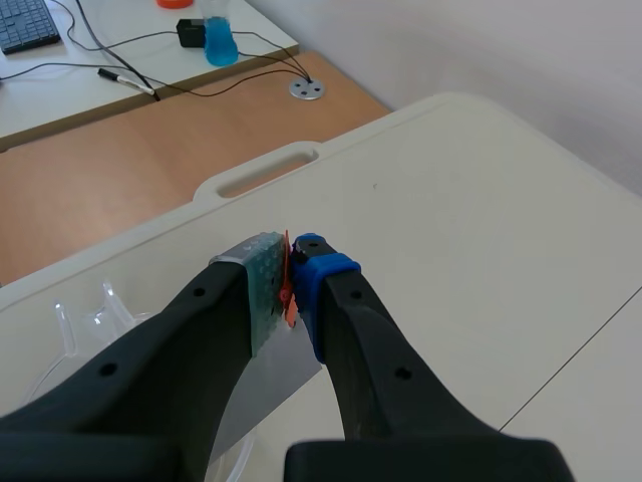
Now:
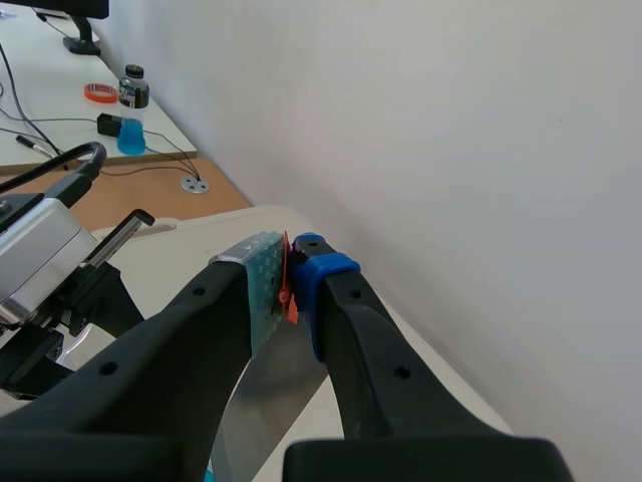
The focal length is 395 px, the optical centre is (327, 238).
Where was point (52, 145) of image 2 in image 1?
[136, 72]
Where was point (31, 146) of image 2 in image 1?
[115, 78]
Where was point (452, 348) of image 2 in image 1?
out of view
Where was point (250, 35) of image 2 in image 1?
out of view
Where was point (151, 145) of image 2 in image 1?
[244, 48]
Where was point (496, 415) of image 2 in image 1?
out of view
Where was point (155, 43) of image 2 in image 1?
out of view
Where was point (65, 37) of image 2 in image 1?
out of view
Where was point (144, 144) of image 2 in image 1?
[236, 48]
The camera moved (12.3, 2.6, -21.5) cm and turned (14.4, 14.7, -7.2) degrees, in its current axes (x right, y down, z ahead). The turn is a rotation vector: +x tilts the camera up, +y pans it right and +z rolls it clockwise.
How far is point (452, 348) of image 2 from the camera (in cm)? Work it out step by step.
In image 1: out of view, so can't triangulate
Depth ≈ 70.4 cm
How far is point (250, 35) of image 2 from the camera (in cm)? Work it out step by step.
In image 1: out of view, so can't triangulate
Depth ≈ 89.0 cm
